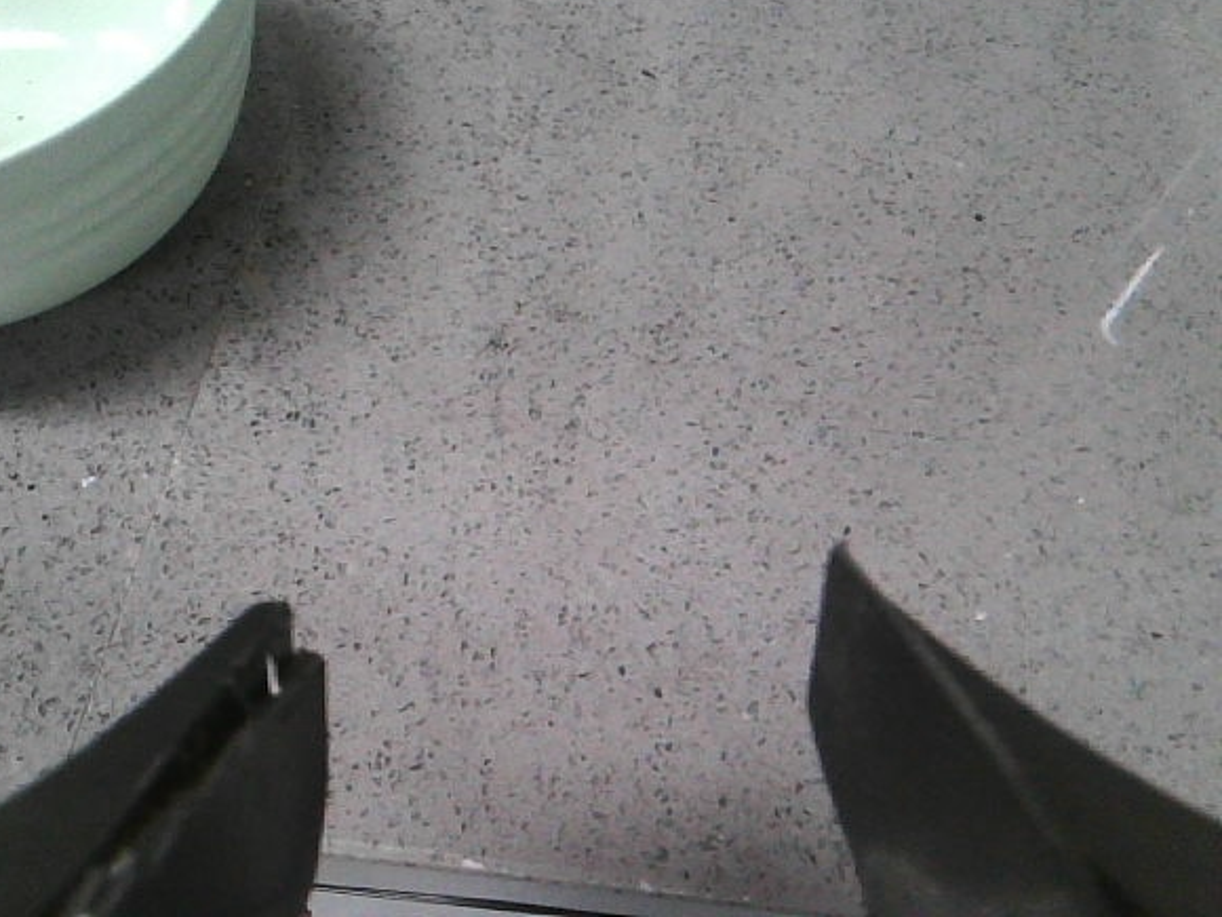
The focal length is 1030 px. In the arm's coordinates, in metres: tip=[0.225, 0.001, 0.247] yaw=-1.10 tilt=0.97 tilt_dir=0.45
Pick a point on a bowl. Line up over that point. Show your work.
Bowl: at (64, 47)
Going straight down, the gripper lands at: (547, 893)
Error right in the picture ≈ -0.160 m
Error up in the picture ≈ 0.254 m
Picture right, in the arm's axes = (cos(yaw), sin(yaw)) = (cos(-1.10), sin(-1.10)) = (0.454, -0.891)
Picture up, in the arm's axes = (-sin(yaw), cos(yaw)) = (0.891, 0.454)
Move = error right × picture right + error up × picture up = -0.160 × (0.454, -0.891) + 0.254 × (0.891, 0.454) = (0.154, 0.258) m
Target = tip + move = (0.225, 0.001) + (0.154, 0.258) = (0.379, 0.259) m
Length of the move = √(0.154² + 0.258²) = 0.300 m
Lined up before the move (within 0.02 m)? 0.300 ≥ 0.02, so no
